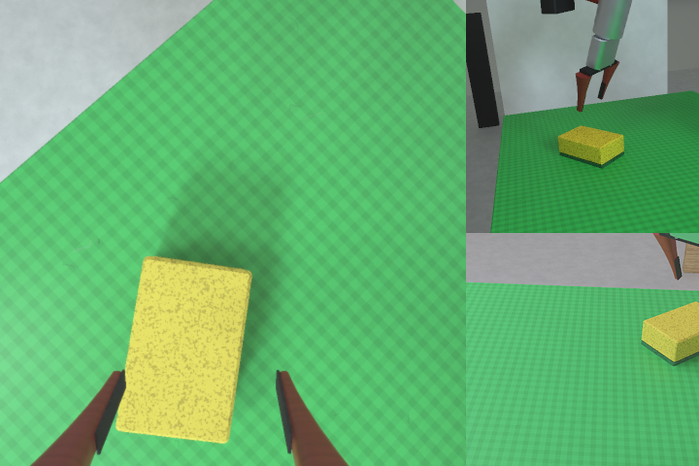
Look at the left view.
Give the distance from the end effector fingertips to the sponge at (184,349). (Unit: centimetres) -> 5.5cm
